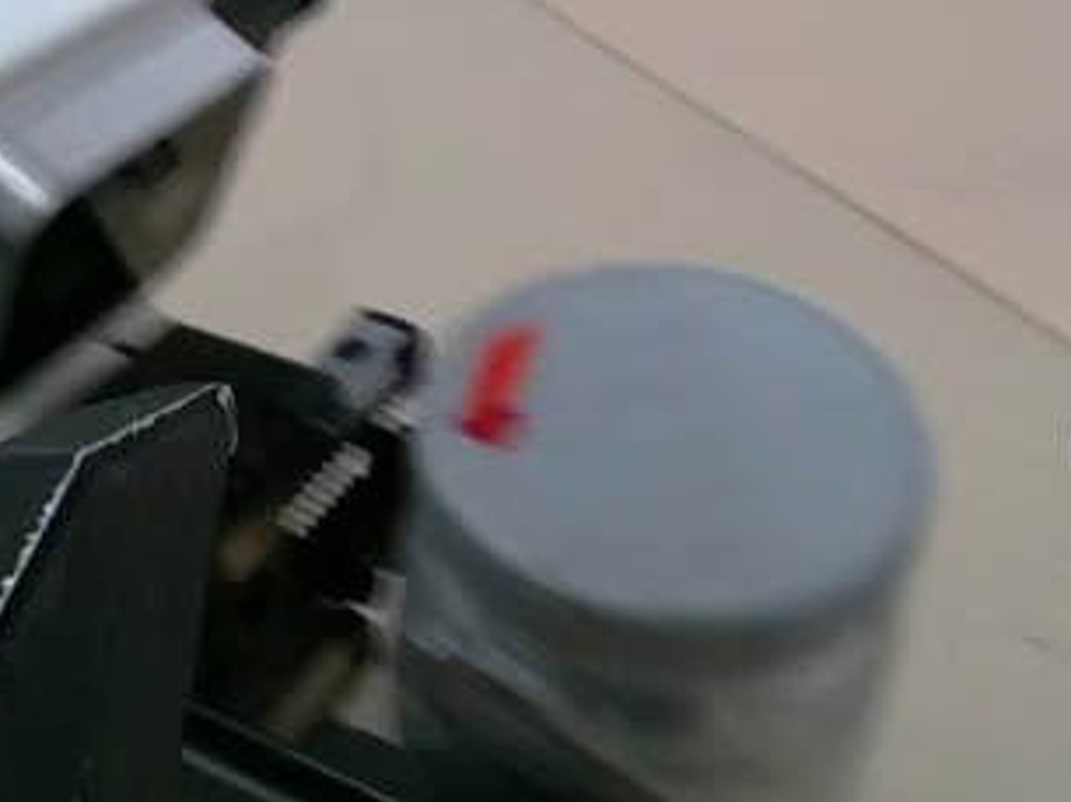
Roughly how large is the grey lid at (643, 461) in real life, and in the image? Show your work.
Actual span ≈ 5.4 cm
Edge pixels: (417, 451), (928, 474)
Apparent span = √((928 - 417)² + (474 - 451)²) = 512 px
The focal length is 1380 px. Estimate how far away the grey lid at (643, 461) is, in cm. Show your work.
Depth = focal length × actual span / apparent span = 1380 × 5.4 / 512 = 14.6 cm
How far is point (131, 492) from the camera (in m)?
0.08
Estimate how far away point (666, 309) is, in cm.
16.0
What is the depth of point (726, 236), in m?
0.40
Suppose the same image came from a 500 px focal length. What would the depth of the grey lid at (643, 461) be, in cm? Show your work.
Depth = focal length × actual span / apparent span = 500 × 5.4 / 512 = 5.3 cm
